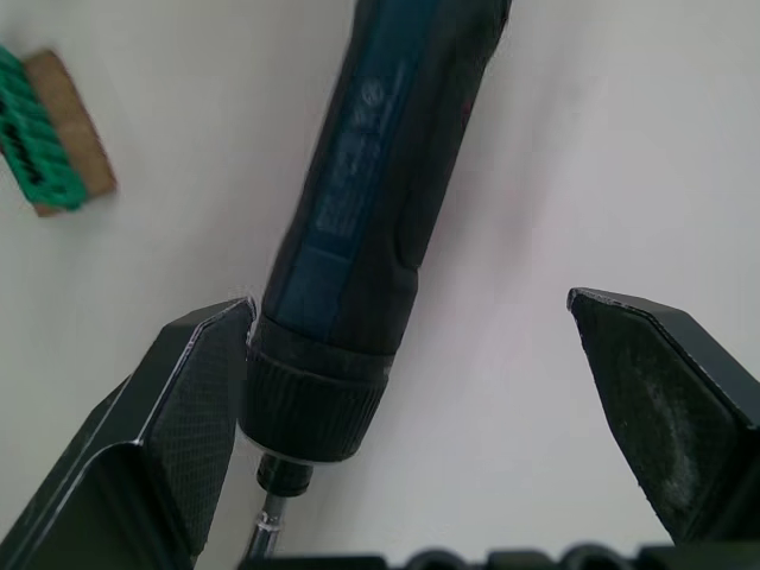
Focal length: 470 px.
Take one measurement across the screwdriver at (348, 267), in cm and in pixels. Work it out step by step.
Real size ≈ 3.6 cm
Edge pixels: (280, 245), (417, 290)
Size in the image = √((417 - 280)² + (290 - 245)²) = 144 px
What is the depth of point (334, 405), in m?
0.11
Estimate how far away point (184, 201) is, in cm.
14.2
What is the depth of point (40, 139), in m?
0.13
